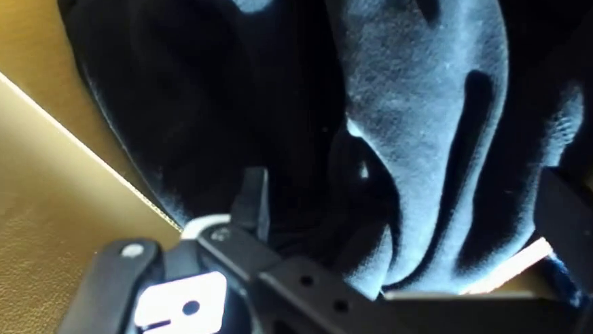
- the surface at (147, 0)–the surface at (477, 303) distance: 24.8 cm
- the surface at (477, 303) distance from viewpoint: 9.5 cm
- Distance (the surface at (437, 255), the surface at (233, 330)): 10.8 cm
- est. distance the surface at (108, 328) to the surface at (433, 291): 15.1 cm
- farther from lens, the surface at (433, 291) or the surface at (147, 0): the surface at (147, 0)
